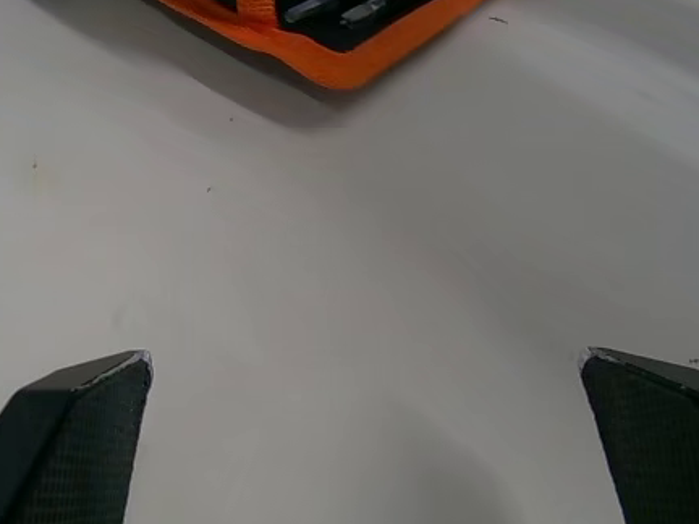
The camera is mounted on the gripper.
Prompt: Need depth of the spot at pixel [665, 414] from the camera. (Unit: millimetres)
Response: Around 81 millimetres.

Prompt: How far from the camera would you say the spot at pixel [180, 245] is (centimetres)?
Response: Its depth is about 15.0 centimetres.

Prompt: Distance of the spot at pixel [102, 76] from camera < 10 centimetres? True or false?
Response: false

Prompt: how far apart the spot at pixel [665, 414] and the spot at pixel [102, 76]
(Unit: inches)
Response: Somewhere around 6.7 inches.

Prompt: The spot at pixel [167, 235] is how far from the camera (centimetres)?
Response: The spot at pixel [167, 235] sits about 15.2 centimetres away.

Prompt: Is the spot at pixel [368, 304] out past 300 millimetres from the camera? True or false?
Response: false

